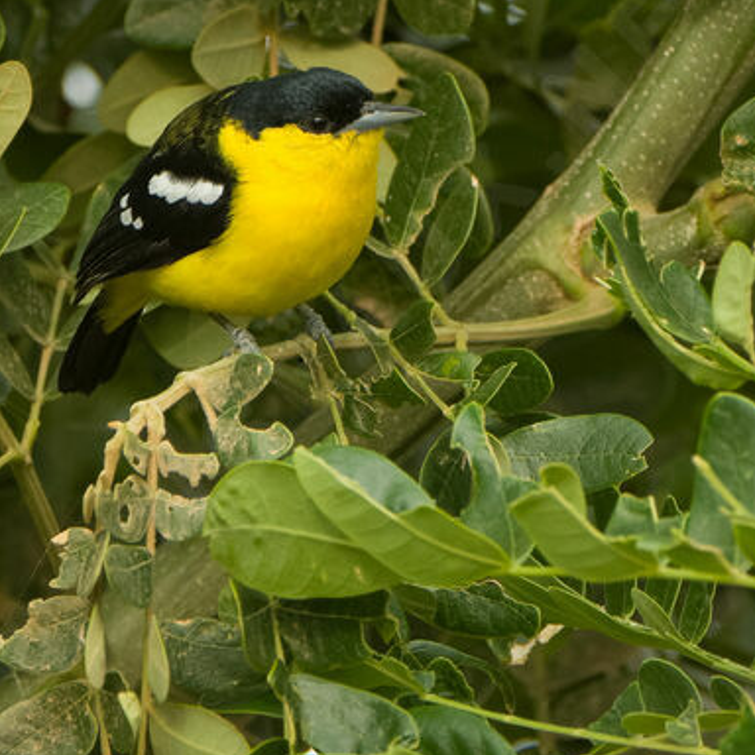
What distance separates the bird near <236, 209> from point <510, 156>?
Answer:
about 103 millimetres
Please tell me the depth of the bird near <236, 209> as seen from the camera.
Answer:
about 805 millimetres
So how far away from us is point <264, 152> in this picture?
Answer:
about 778 millimetres
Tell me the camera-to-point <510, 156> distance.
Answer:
about 739 millimetres
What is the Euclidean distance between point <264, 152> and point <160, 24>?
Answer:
about 115 millimetres
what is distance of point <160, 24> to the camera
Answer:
about 668 millimetres
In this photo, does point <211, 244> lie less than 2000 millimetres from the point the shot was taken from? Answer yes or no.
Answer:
yes
